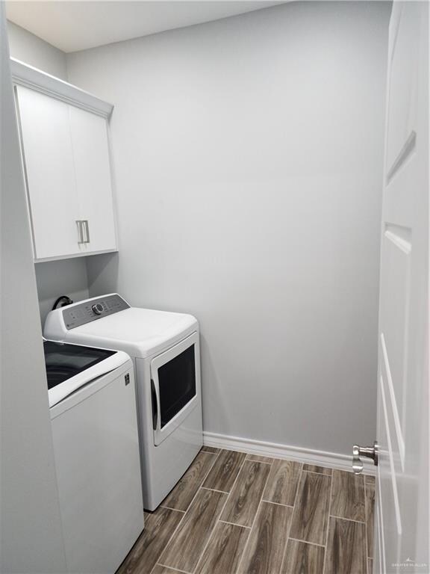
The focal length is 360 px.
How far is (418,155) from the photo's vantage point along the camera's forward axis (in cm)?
39

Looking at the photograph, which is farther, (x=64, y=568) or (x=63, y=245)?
(x=63, y=245)

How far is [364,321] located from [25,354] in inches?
70.5

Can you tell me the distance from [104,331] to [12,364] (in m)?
1.30

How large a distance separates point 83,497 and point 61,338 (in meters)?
0.89

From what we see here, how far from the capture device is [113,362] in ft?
5.25

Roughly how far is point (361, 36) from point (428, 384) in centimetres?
209

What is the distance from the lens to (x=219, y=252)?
228cm

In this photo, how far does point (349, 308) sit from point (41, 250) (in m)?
1.71

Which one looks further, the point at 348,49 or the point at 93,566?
the point at 348,49

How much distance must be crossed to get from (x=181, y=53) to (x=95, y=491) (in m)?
2.32

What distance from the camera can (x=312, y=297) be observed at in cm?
213

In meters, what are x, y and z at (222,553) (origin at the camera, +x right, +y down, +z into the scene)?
(0.03, 1.23, 1.68)

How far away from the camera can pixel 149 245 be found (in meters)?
2.45

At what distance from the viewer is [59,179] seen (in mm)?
2010

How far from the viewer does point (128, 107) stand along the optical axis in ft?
7.62

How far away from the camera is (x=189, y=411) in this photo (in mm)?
2279

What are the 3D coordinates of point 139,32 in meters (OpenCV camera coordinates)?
(-0.44, -1.50, 2.15)

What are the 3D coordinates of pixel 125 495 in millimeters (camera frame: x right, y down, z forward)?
(-404, 942, 1649)

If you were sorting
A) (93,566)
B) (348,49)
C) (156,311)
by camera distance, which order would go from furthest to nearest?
(156,311), (348,49), (93,566)

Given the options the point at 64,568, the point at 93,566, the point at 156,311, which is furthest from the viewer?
the point at 156,311

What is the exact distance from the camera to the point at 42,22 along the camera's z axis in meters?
2.00

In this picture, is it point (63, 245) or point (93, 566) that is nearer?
point (93, 566)
